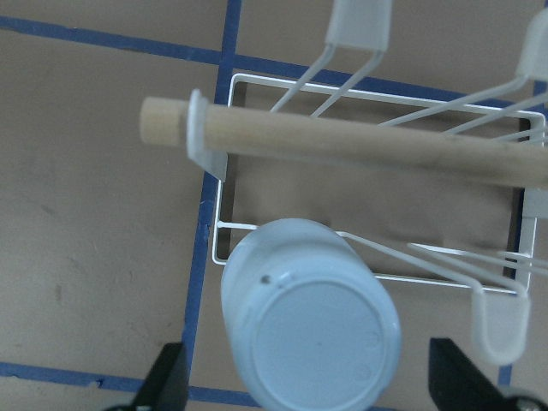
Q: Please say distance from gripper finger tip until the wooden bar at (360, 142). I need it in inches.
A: 4 in.
